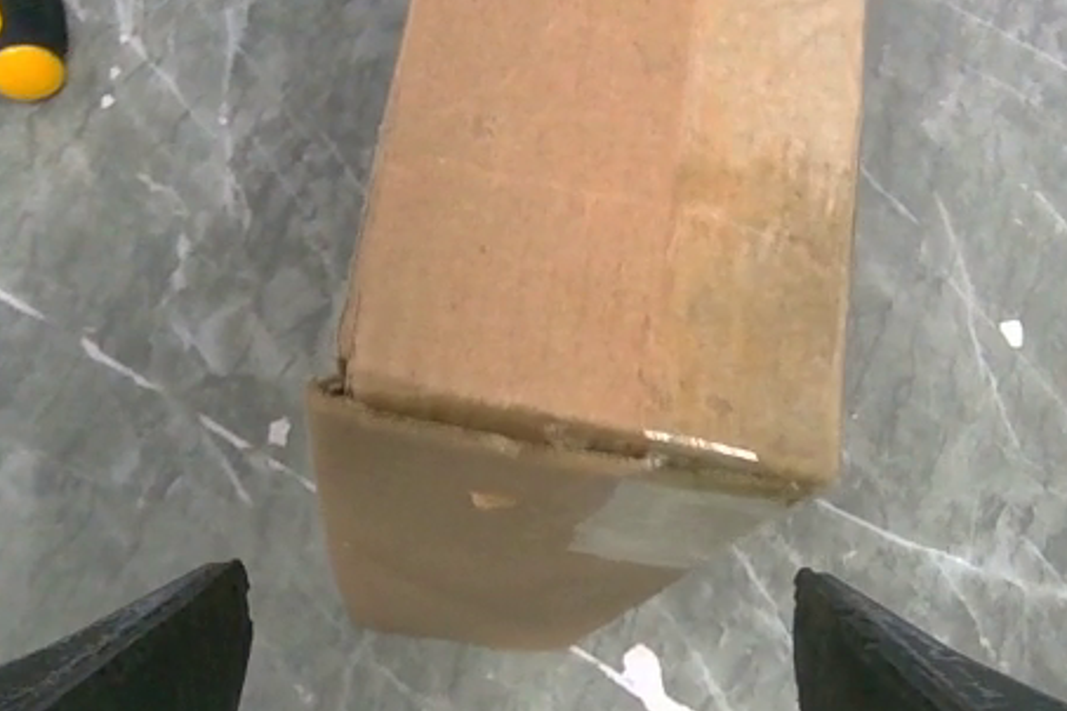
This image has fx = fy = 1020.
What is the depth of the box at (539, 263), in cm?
12.3
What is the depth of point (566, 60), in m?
0.13
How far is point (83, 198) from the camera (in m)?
0.30
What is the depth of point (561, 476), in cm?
12.4
